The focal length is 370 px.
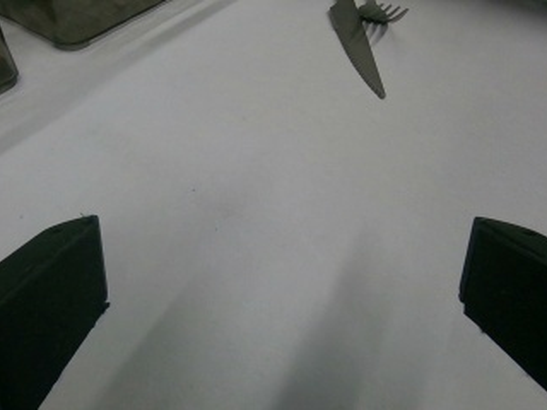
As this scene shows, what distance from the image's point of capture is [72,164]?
0.475 ft

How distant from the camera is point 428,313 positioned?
0.14 metres

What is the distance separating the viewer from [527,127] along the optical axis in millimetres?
221

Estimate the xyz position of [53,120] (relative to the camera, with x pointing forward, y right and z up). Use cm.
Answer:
(15.7, -9.7, 3.8)

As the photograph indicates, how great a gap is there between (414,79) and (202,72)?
0.422 feet

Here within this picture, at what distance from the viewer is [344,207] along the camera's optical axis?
6.25 inches

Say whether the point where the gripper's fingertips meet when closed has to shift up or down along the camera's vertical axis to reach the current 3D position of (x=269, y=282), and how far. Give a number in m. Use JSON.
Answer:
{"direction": "down", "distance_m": 0.021}

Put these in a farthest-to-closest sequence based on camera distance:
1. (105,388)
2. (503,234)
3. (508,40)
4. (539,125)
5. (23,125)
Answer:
(508,40)
(539,125)
(23,125)
(105,388)
(503,234)

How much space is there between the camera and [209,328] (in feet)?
0.39

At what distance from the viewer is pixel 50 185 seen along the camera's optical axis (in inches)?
5.39

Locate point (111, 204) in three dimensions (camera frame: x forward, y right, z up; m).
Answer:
(0.137, -0.062, 0.000)

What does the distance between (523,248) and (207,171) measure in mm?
114

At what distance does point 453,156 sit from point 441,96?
0.05 meters

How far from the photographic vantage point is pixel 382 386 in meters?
0.12

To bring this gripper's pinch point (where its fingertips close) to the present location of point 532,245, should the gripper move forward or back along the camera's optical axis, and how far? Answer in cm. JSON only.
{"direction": "back", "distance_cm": 4.0}

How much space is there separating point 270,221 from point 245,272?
0.082 ft

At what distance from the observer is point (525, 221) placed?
0.572 feet

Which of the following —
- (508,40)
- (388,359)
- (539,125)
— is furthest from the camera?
(508,40)

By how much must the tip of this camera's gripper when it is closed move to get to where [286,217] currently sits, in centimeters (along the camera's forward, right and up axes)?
(3.7, 0.2, 0.1)

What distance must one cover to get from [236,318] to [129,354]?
1.37 inches

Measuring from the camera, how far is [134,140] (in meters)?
0.16

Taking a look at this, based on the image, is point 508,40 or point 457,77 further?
point 508,40

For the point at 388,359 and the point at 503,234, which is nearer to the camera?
the point at 503,234

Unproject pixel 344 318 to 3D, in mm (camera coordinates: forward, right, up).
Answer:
(129, 24, -39)

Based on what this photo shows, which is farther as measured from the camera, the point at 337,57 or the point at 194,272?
the point at 337,57

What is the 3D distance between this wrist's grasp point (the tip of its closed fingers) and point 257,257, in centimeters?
2.8

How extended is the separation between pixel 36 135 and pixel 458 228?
185 mm
